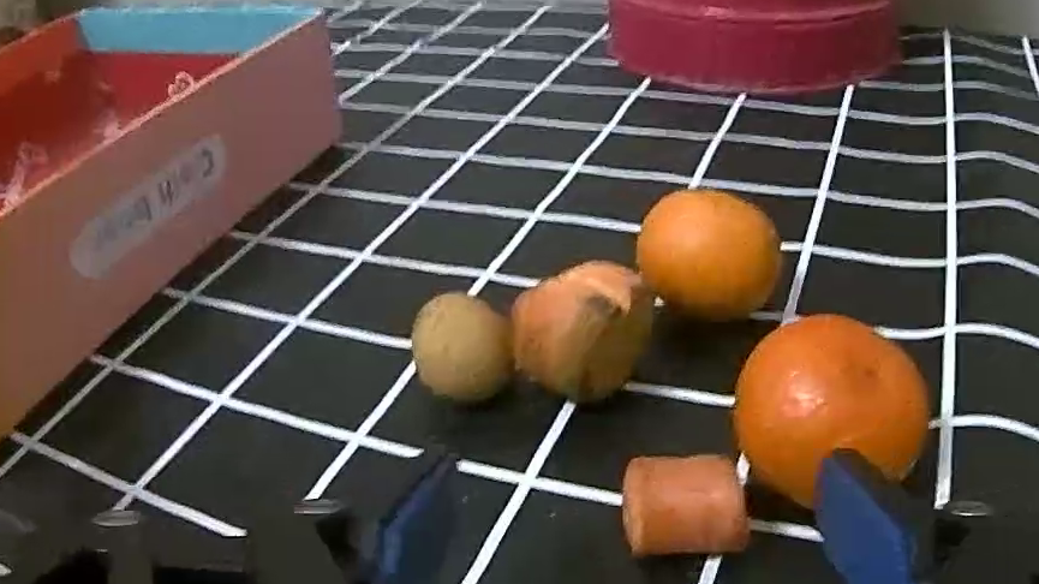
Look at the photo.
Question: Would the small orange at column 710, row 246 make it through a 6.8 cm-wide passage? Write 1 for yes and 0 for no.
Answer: 1

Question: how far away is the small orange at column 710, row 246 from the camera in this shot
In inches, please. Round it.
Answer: 9 in

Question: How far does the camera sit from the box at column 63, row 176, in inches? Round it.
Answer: 9 in

